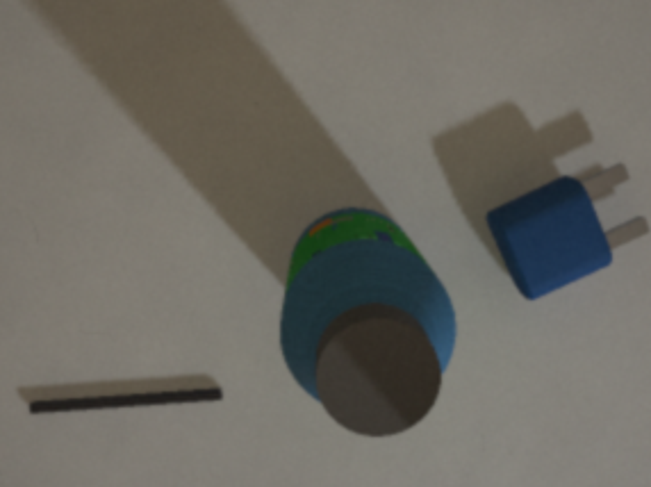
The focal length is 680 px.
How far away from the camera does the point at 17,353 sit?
0.272 metres

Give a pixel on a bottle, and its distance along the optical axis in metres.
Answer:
(365, 322), 0.157 metres

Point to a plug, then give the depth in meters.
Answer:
(558, 233), 0.243 meters

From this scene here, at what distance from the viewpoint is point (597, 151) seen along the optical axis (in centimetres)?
26.0

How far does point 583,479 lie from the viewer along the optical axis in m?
0.287

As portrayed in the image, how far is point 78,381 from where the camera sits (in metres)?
0.275

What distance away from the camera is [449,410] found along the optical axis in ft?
0.918

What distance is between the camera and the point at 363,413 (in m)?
0.162

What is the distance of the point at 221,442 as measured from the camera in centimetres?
28.1

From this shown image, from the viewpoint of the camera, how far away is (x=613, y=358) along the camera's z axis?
0.907 feet
